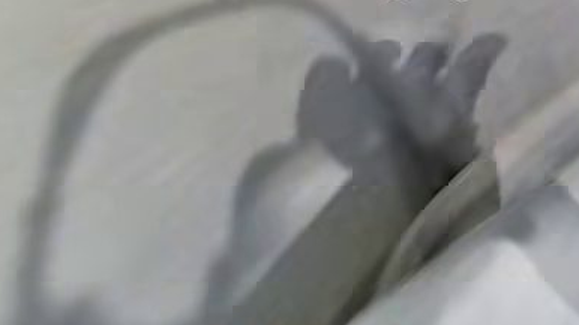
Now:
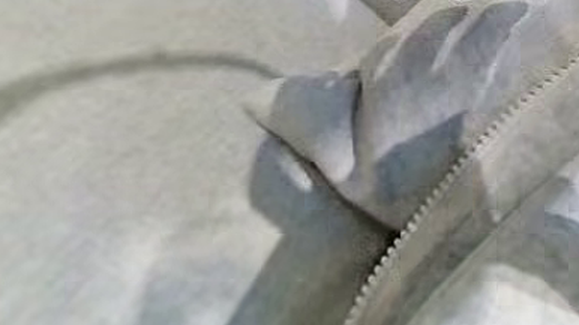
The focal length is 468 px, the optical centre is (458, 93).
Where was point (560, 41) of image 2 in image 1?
out of view
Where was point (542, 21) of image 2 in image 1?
out of view
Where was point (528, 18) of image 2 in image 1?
out of view
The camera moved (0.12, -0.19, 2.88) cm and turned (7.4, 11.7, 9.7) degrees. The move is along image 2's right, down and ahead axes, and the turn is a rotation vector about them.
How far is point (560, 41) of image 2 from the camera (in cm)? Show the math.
Same point in image 1: out of view, so can't triangulate
Depth ≈ 15.0 cm
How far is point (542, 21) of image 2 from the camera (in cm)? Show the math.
Same point in image 1: out of view, so can't triangulate
Depth ≈ 15.8 cm
